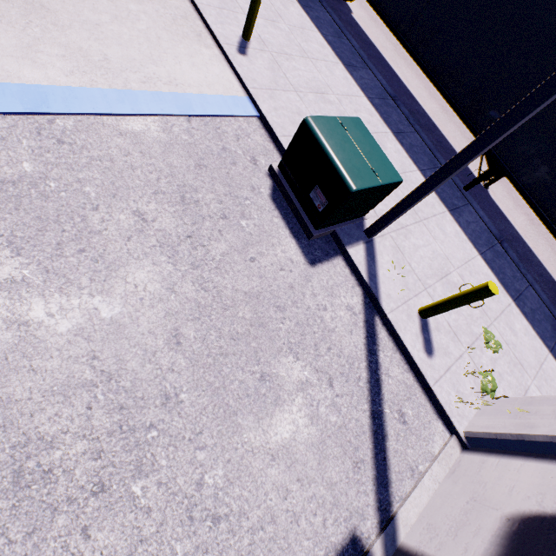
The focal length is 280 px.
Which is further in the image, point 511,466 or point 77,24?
point 77,24

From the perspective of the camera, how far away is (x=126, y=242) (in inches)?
133

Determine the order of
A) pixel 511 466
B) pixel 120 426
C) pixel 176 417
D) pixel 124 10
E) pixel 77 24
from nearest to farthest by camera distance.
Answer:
pixel 120 426, pixel 176 417, pixel 511 466, pixel 77 24, pixel 124 10

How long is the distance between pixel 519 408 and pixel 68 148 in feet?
22.8

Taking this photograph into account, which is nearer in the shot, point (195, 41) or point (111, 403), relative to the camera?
point (111, 403)

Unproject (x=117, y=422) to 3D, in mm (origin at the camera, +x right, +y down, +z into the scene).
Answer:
(-1524, 1375, 2643)

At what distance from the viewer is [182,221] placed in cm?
381

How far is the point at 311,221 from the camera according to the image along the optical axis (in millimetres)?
4582

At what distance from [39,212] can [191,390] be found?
8.59ft

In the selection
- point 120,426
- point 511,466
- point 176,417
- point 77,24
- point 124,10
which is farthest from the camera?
point 124,10

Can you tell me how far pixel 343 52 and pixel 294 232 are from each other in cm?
698

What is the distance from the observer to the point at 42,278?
287cm

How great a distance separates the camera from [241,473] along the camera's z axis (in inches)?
114

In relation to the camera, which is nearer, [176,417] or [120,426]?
[120,426]

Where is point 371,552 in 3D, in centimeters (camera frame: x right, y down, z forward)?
(102, 299, 303)

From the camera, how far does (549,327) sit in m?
6.46

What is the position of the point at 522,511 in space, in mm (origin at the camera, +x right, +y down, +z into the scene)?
(2486, 2371, 2826)

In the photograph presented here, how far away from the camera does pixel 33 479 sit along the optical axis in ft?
7.46

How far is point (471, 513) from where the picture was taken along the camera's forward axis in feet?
10.1

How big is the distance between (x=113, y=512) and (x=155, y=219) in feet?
10.1

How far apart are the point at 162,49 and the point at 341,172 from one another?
4.18 meters

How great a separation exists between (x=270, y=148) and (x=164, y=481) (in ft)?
16.9

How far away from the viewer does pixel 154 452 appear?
266 cm
